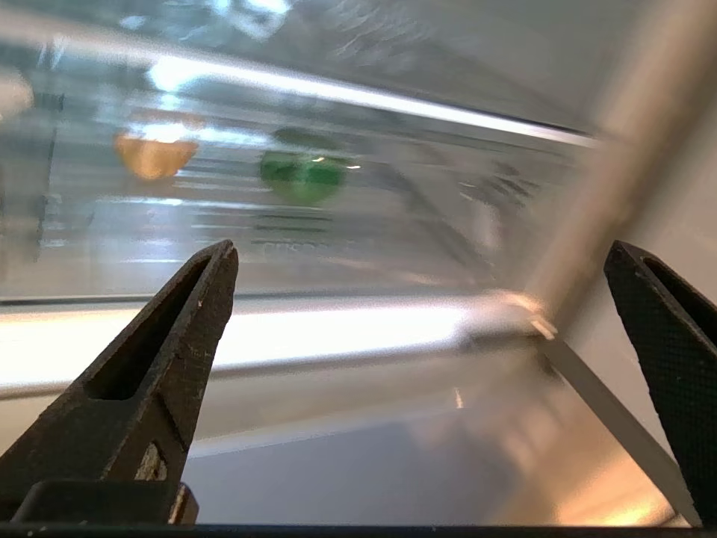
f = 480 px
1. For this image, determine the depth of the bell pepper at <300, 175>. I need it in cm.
33.6 centimetres.
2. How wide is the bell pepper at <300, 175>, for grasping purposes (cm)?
5.9 centimetres.
